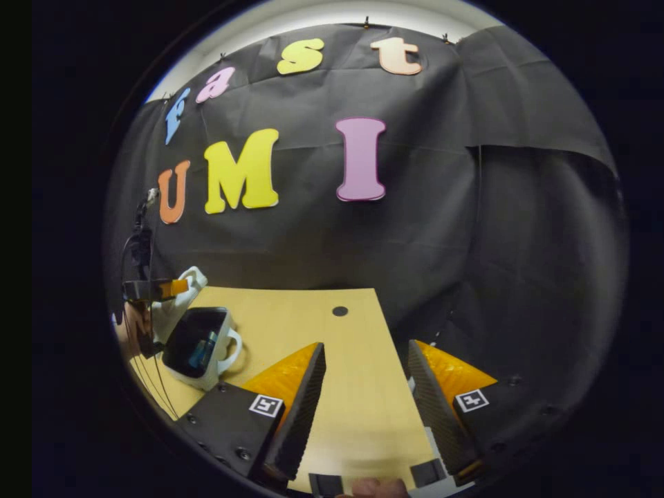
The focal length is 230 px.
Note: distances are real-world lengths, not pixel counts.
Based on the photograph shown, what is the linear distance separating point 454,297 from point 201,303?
1153 mm

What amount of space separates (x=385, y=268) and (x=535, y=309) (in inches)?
24.09

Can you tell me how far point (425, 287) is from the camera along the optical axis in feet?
2.991

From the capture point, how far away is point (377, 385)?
45.0 centimetres

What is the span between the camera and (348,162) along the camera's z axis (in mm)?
725

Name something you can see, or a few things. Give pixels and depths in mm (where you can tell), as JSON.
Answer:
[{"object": "table", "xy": [343, 408], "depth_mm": 388}, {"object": "blue skin care product", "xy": [201, 349]}]

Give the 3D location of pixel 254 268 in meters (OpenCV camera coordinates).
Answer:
(-0.319, 0.085, 0.897)

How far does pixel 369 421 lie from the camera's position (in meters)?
0.344

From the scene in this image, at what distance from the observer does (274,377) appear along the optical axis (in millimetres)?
97

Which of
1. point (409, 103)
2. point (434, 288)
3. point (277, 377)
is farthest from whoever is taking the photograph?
point (434, 288)

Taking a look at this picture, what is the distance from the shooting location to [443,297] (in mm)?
943

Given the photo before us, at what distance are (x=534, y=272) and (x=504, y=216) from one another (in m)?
0.268

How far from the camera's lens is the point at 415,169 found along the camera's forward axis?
0.738 m

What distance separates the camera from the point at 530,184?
51.8 cm

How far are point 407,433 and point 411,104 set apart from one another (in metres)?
1.095

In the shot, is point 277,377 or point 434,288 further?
point 434,288

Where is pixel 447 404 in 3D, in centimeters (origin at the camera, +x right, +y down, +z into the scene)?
(4.7, 7.3, 6.4)

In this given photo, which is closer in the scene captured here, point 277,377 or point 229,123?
point 277,377
